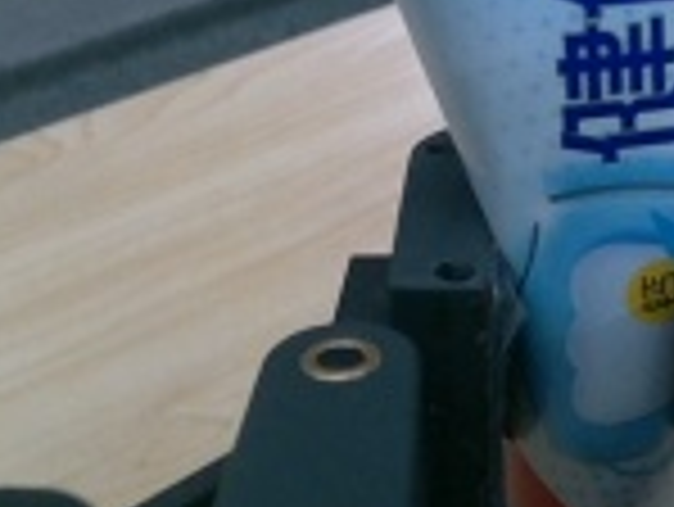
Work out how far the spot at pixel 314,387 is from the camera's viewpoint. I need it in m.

approximately 0.07 m

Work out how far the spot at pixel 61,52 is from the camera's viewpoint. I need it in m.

approximately 1.52 m

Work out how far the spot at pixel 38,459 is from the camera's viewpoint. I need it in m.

approximately 0.35 m

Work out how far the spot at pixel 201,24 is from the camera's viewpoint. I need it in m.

approximately 1.56 m

